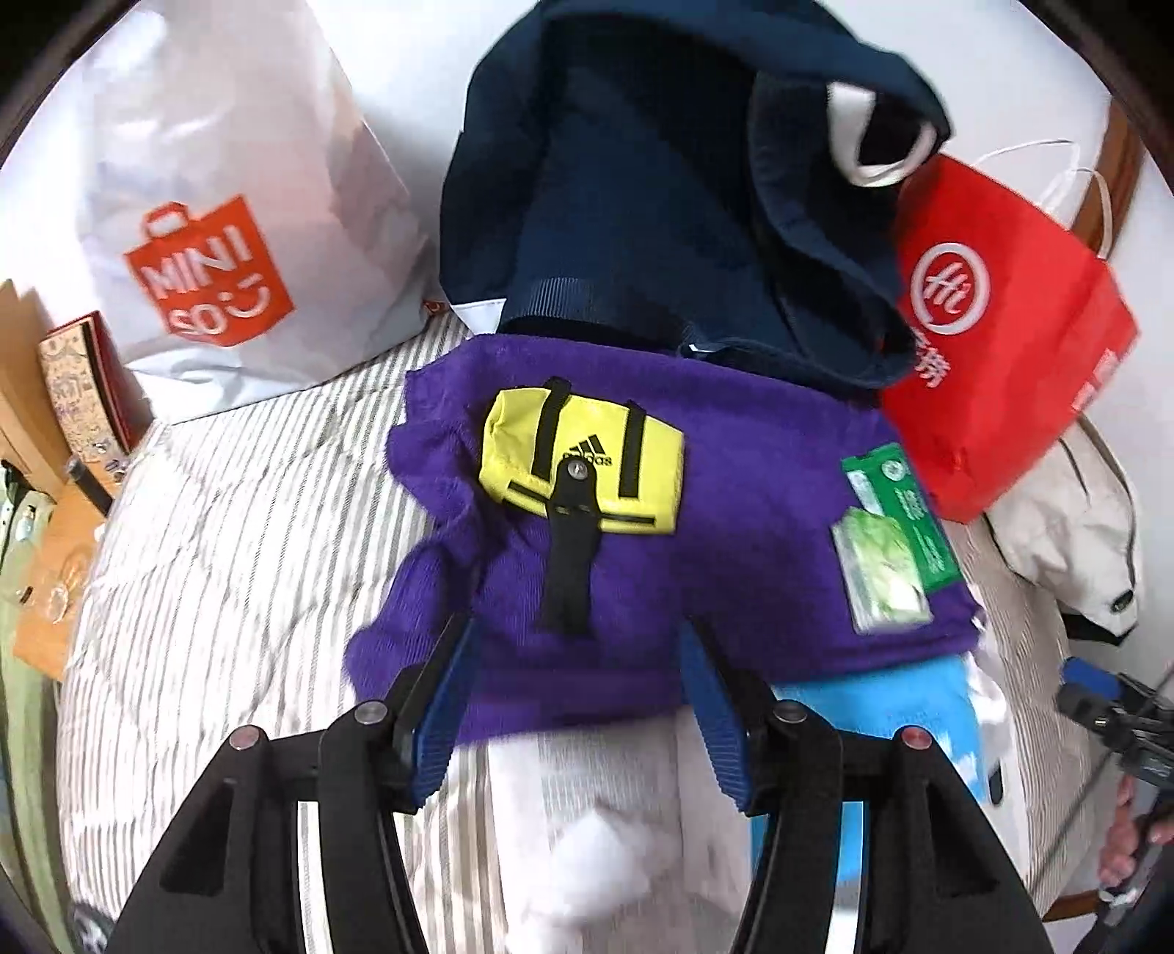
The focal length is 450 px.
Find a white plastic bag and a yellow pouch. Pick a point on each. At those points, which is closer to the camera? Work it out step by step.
White plastic bag: pixel (250, 230), depth ≈ 14.0 cm
Yellow pouch: pixel (544, 425), depth ≈ 24.2 cm
Comparison: 14.0 < 24.2
Answer: white plastic bag
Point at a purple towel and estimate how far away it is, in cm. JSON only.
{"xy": [748, 561], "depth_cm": 24.1}
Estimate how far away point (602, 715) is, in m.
0.18
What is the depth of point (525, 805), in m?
0.16
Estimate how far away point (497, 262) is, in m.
0.27
